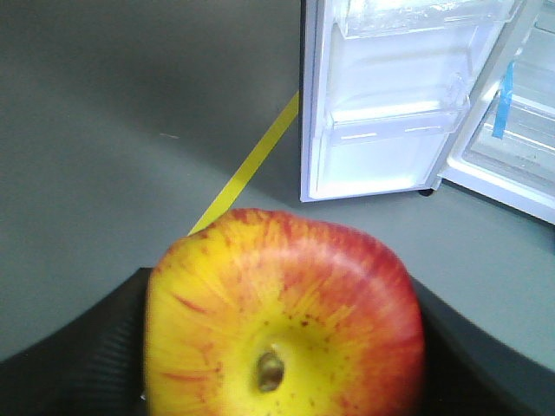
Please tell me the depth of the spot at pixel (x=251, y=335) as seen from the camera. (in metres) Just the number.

0.092

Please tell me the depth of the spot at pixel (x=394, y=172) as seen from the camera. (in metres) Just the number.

1.170

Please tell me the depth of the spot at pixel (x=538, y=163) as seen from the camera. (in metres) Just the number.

1.149

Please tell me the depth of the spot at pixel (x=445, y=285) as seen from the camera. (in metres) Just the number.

1.164

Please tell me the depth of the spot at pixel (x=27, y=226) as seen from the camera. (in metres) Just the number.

1.303

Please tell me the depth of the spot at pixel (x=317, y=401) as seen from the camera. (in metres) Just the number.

0.090

